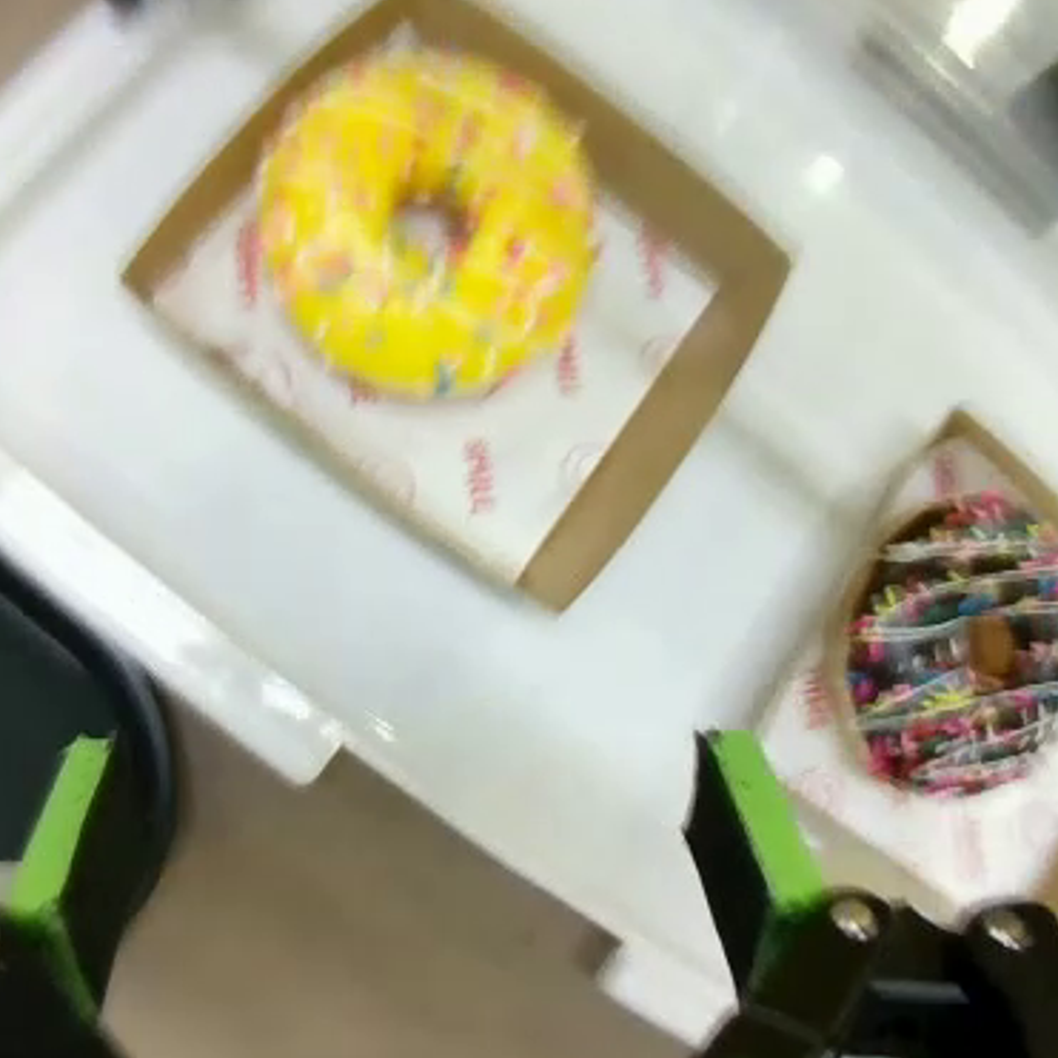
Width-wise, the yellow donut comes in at nine centimetres.
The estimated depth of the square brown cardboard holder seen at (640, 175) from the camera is thirty centimetres.
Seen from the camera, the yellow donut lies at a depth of twenty-six centimetres.
